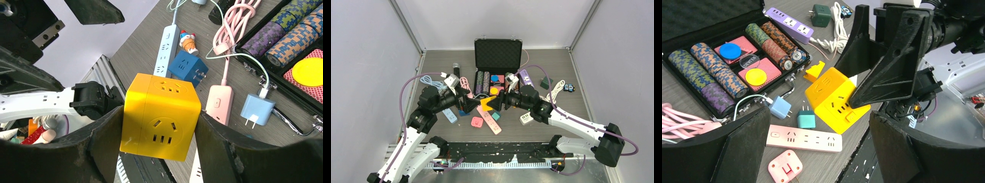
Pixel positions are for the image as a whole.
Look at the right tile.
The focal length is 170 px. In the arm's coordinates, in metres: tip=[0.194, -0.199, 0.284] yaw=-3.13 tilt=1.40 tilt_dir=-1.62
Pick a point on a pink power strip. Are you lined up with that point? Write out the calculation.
Pink power strip: at (805, 138)
Going straight down, the gripper lands at: (783, 155)
Error right in the picture: about 0.043 m
Error up in the picture: about 0.039 m
Picture right, in the arm's axes = (cos(yaw), sin(yaw)) = (cos(-3.13), sin(-3.13)) = (-1.000, -0.012)
Picture up, in the arm's axes = (-sin(yaw), cos(yaw)) = (0.012, -1.000)
Move = error right * picture right + error up * picture up = 0.043 * (-1.000, -0.012) + 0.039 * (0.012, -1.000) = (-0.043, -0.040) m
New position = tip + move = (0.194, -0.199) + (-0.043, -0.040) = (0.151, -0.239) m
Distance to move = sqrt((-0.043)^2 + (-0.040)^2) = 0.059 m
Lined up (within 0.02 m)? 0.059 >= 0.02, so no
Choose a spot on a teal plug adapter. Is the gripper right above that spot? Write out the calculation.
Teal plug adapter: at (805, 119)
Going straight down, the gripper lands at: (783, 155)
Error right in the picture: about 0.044 m
Error up in the picture: about 0.087 m
Picture right, in the arm's axes = (cos(yaw), sin(yaw)) = (cos(-3.13), sin(-3.13)) = (-1.000, -0.012)
Picture up, in the arm's axes = (-sin(yaw), cos(yaw)) = (0.012, -1.000)
Move = error right * picture right + error up * picture up = 0.044 * (-1.000, -0.012) + 0.087 * (0.012, -1.000) = (-0.043, -0.088) m
New position = tip + move = (0.194, -0.199) + (-0.043, -0.088) = (0.151, -0.287) m
Distance to move = sqrt((-0.043)^2 + (-0.088)^2) = 0.098 m
Lined up (within 0.02 m)? 0.098 >= 0.02, so no
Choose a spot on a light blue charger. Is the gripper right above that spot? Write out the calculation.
Light blue charger: at (780, 107)
Going straight down, the gripper lands at: (783, 155)
Error right in the picture: about -0.023 m
Error up in the picture: about 0.104 m
Picture right, in the arm's axes = (cos(yaw), sin(yaw)) = (cos(-3.13), sin(-3.13)) = (-1.000, -0.012)
Picture up, in the arm's axes = (-sin(yaw), cos(yaw)) = (0.012, -1.000)
Move = error right * picture right + error up * picture up = -0.023 * (-1.000, -0.012) + 0.104 * (0.012, -1.000) = (0.024, -0.104) m
New position = tip + move = (0.194, -0.199) + (0.024, -0.104) = (0.218, -0.303) m
Distance to move = sqrt(0.024^2 + (-0.104)^2) = 0.107 m
Lined up (within 0.02 m)? 0.107 >= 0.02, so no
